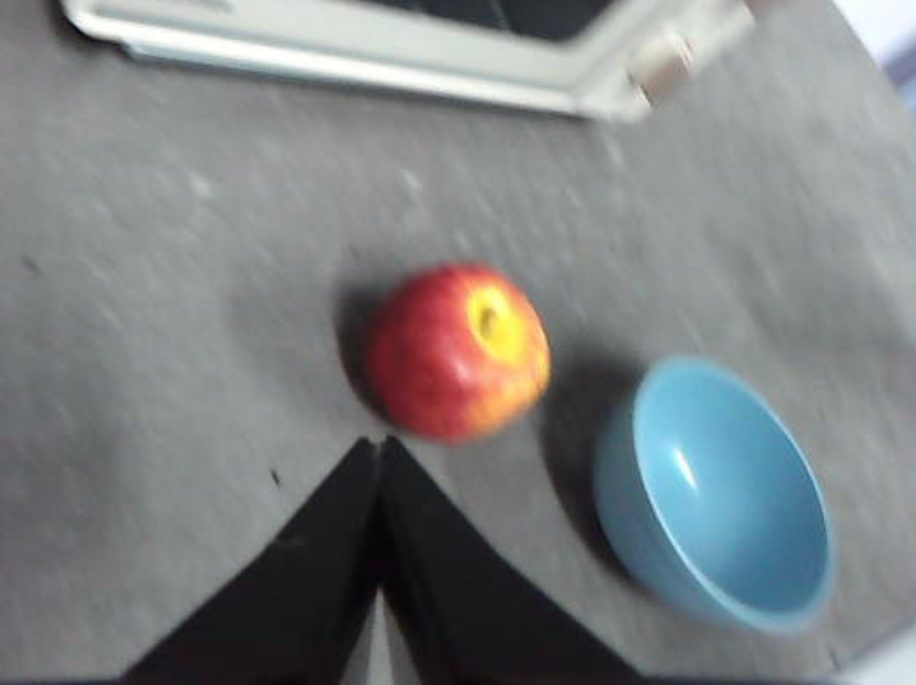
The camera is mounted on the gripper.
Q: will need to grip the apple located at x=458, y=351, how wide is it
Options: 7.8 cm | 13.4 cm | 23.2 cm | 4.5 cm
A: 7.8 cm
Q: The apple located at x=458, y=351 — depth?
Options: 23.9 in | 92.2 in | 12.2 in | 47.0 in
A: 12.2 in
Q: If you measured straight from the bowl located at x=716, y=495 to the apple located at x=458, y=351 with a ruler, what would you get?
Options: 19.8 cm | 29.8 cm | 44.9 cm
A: 19.8 cm
